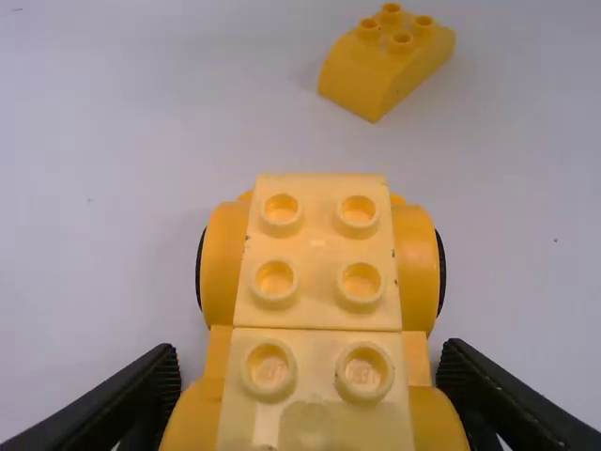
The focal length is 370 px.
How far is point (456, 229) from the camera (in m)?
0.125
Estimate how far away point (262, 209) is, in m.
0.079
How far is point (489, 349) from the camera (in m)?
0.103
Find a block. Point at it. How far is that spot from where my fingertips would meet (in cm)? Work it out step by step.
Where the fingertips would meet: at (310, 362), depth ≈ 9.5 cm
Block: at (378, 61), depth ≈ 14.3 cm
Ahead = object depth - fingertip depth = 14.3 - 9.5 = 4.8 cm
Right of the fingertips ≈ 2.7 cm
Down from the fingertips ≈ -10.0 cm
Total distance = sqrt(ahead^2 + right^2 + down^2) = sqrt(4.8^2 + 2.7^2 + (-10.0)^2) = 11.4 cm
